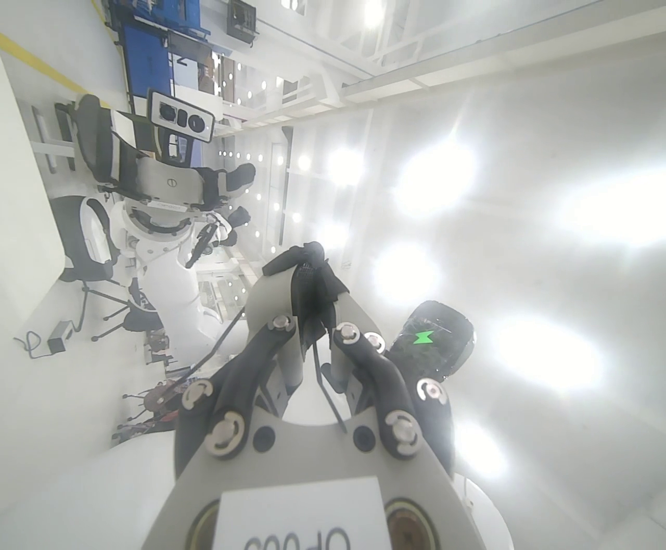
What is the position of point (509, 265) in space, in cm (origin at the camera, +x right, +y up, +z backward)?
(259.7, 10.3, -318.9)

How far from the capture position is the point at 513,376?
319.4cm

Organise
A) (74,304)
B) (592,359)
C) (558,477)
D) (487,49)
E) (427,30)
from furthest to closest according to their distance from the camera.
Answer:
(427,30) → (487,49) → (558,477) → (592,359) → (74,304)

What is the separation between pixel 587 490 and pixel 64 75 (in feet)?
23.54

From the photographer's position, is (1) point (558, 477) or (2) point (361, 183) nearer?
(1) point (558, 477)

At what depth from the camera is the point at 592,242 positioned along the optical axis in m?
2.61

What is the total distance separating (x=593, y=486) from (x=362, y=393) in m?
4.83

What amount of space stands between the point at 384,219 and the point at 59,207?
172.00 inches

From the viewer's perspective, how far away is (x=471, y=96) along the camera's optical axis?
3640 millimetres

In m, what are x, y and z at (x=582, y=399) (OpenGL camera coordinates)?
(3.103, -1.493, -2.741)

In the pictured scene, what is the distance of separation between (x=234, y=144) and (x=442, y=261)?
654.3cm

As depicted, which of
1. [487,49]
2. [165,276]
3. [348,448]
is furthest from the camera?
[487,49]

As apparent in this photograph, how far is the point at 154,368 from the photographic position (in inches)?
153.65

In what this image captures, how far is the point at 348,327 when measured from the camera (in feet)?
0.30

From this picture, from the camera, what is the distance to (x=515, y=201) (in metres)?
3.15

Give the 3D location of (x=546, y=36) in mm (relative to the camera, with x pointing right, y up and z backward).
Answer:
(2796, 2927, -2861)

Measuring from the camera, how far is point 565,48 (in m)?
2.89

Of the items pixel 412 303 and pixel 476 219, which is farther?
pixel 412 303

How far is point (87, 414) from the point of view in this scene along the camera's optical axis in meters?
2.29

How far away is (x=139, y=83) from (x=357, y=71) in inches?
155.63

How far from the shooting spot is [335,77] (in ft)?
15.26

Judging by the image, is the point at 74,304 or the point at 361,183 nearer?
the point at 74,304

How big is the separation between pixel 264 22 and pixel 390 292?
5052 millimetres
